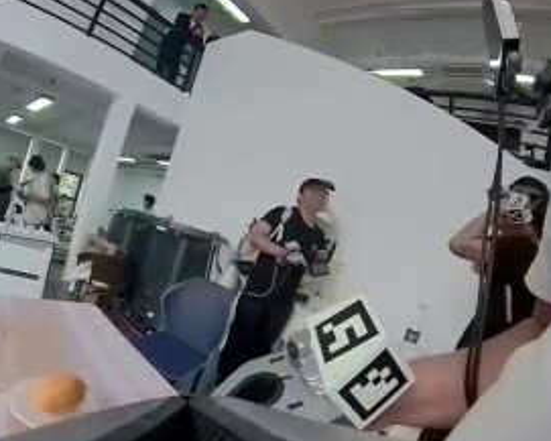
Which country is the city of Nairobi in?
Nairobi is in Kenya.

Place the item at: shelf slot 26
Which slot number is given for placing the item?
Slot 26

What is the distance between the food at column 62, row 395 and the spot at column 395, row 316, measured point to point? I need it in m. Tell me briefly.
Estimated: 2.4m.

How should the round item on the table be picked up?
Gently, around its sides

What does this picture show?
It shows a tilted view of a bright indoor space with several people, a blue chair, black-and-white square markers, and a round orange item on a table.

